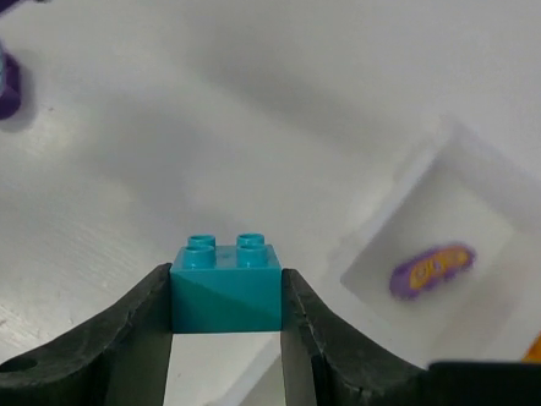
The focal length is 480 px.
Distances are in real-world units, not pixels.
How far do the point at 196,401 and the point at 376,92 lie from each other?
0.29m

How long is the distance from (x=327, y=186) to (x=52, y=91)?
245mm

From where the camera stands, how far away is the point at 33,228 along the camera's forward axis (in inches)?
14.80

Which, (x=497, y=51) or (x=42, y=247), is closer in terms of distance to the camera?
(x=42, y=247)

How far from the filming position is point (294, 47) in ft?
1.38

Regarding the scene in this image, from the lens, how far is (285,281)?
12.9 centimetres

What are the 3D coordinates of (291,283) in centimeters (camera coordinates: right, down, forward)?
(0.5, 2.1, 12.6)

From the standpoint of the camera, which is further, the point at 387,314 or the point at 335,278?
the point at 387,314

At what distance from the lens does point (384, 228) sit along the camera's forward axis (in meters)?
0.40

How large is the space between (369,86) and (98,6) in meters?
0.24

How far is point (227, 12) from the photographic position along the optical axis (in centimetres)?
42.4

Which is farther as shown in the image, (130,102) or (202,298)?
(130,102)

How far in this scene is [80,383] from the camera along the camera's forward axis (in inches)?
2.48

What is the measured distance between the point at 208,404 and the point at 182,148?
0.20 meters

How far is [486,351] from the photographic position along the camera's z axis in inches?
12.24

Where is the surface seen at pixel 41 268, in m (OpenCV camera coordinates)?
(-0.183, 0.052, 0.370)

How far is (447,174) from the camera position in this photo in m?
0.41
